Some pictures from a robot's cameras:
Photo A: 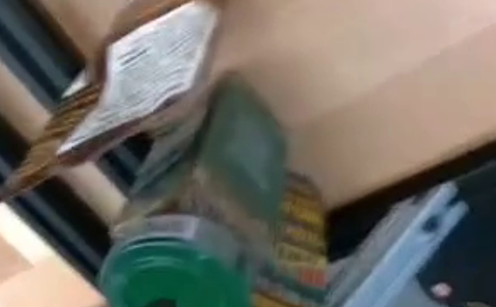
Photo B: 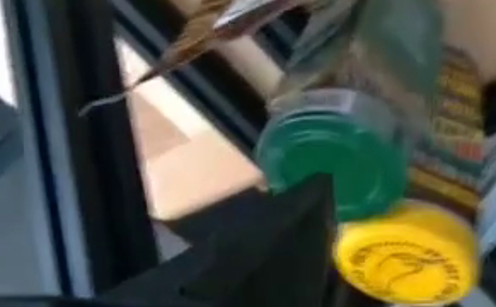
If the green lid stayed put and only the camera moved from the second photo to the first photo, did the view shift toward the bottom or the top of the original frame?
the top
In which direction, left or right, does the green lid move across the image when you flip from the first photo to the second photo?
right
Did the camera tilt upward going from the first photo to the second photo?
no
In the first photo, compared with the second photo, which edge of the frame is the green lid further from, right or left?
right
